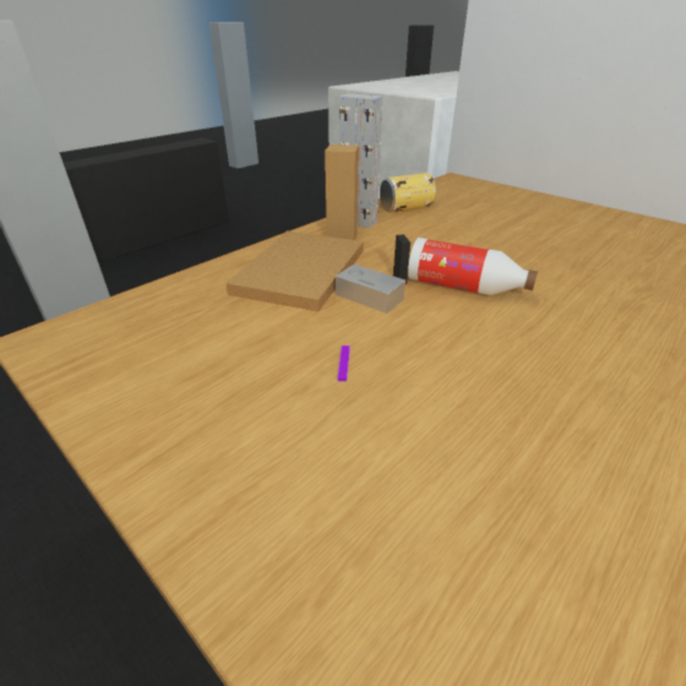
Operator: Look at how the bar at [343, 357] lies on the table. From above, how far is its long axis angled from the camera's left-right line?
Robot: approximately 86°
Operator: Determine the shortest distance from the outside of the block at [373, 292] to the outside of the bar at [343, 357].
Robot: approximately 103 mm
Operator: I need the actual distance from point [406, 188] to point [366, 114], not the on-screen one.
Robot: approximately 199 mm
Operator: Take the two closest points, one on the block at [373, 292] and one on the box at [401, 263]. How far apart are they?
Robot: approximately 34 mm
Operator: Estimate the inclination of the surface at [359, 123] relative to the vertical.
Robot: approximately 0°
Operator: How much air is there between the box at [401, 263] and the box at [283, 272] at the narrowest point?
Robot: approximately 77 mm
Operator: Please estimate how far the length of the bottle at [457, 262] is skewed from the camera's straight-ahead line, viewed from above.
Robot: approximately 66°
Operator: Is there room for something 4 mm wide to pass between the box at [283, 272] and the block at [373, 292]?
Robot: yep
